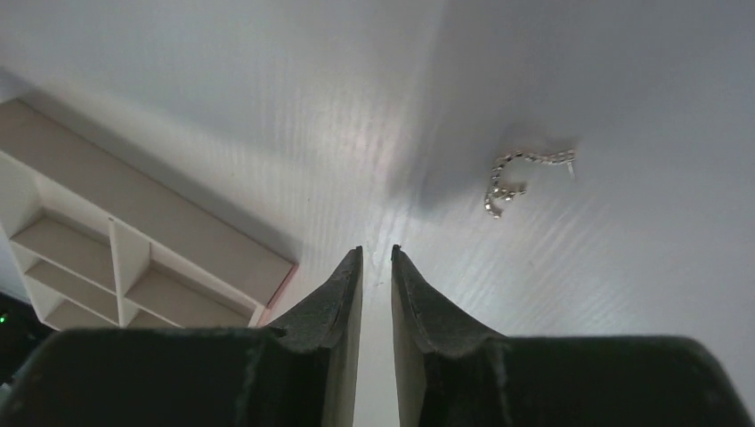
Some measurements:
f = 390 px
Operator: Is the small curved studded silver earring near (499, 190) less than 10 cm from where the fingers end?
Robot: yes
